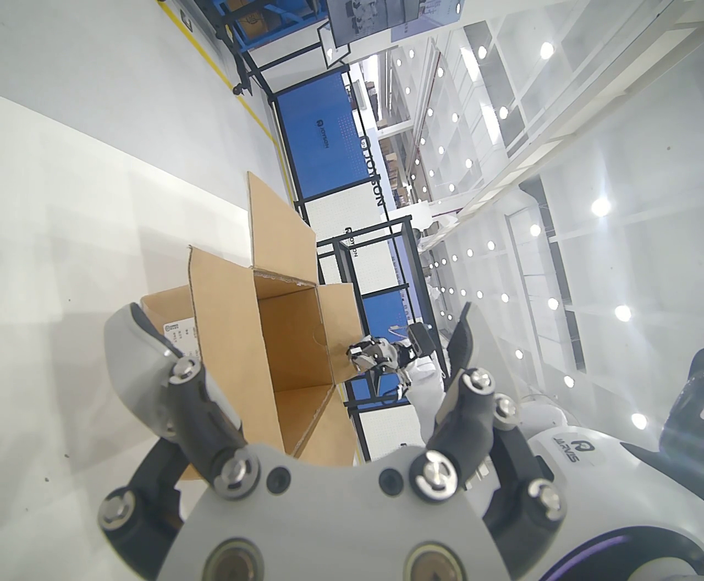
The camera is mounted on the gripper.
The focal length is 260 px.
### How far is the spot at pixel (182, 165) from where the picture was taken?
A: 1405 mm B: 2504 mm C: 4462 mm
A

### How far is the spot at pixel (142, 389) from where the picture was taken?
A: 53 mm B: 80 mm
B

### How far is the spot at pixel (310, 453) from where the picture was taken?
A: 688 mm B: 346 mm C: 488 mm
B

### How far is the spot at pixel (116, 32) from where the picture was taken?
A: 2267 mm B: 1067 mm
B

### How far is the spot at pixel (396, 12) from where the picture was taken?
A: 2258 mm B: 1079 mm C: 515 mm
A

